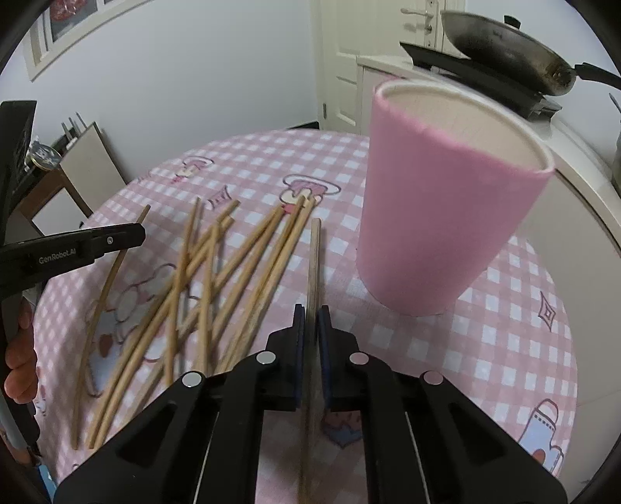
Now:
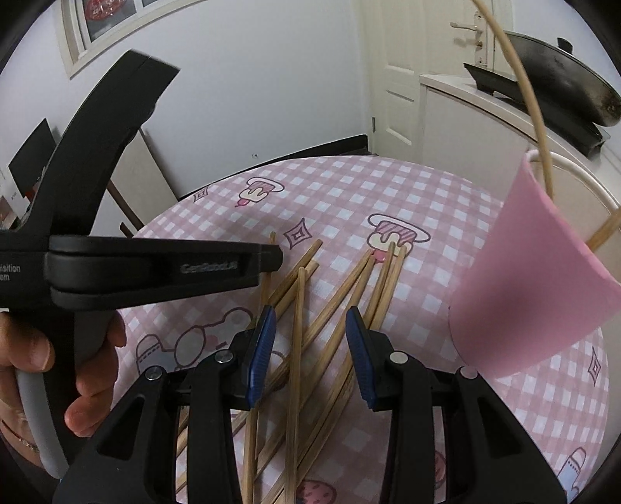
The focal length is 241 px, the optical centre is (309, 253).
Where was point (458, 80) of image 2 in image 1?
[397, 59]
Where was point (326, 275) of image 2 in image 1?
[239, 228]
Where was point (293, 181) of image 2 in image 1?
[222, 156]
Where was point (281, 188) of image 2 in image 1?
[211, 163]
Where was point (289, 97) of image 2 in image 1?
[241, 87]
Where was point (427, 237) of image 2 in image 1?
[338, 189]
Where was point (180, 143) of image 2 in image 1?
[134, 139]
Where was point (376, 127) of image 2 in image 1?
[327, 113]
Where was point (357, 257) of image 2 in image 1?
[268, 211]
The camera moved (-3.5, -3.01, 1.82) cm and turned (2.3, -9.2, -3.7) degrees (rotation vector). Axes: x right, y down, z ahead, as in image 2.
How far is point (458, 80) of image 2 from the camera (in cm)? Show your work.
Match in image 1: (397, 59)
Lens distortion: too large to triangulate
Depth by eye ≈ 31.2 cm
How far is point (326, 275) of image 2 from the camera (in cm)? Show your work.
Match in image 1: (239, 228)
Lens distortion: small
Corrected for the turn = (239, 228) rotated by (-2.3, 9.2, 3.7) degrees = (281, 235)
Shift in x = 281 − 326 = -45 px
Pixels from centre = 281 − 309 = -28 px
Depth = (focal length × move right − pixels from centre × move ahead) ÷ shift = (241 × (-3.5) − (-28) × 1.82) ÷ (-45) = (-843.5 − (-50.96)) ÷ (-45) = -792.54 ÷ (-45) = 17.6 cm
